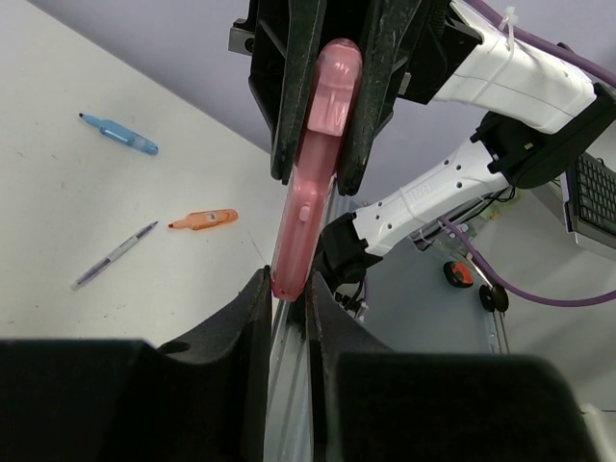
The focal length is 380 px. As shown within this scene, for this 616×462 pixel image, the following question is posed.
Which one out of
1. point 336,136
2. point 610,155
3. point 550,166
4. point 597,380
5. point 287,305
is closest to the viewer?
point 336,136

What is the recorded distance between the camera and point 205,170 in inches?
25.47

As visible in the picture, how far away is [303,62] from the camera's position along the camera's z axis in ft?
0.318

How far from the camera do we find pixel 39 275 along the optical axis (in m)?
0.420

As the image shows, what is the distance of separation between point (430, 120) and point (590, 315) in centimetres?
95.0

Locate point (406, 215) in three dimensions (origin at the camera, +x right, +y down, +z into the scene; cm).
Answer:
(12.7, -2.3, 48.1)

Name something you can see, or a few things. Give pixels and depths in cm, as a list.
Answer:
- held pen (308,192): 10.8 cm

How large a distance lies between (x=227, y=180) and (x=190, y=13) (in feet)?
0.962

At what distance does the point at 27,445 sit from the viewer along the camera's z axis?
0.029m

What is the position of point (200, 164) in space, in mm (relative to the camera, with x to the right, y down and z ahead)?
(-183, -120, 649)

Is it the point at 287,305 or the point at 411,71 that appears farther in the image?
the point at 287,305

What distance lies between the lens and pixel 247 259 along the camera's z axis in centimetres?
59.4

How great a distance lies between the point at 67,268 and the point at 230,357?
0.462 meters

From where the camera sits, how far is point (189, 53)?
0.693 meters

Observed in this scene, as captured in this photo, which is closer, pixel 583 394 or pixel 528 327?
pixel 528 327

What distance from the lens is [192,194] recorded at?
602 millimetres

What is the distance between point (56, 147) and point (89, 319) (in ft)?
0.833

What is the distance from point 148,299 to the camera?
0.473 metres
